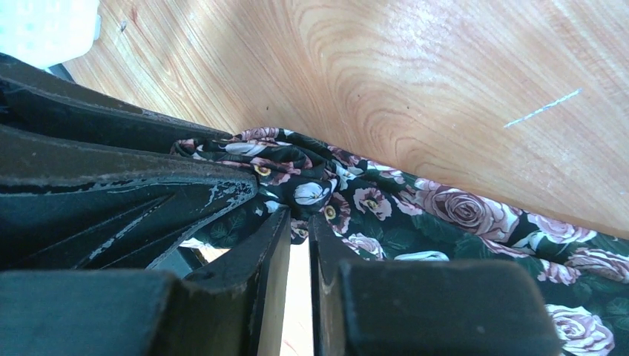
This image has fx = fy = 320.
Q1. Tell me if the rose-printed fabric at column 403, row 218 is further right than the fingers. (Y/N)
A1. Y

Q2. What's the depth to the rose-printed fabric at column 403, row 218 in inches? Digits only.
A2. 5.2

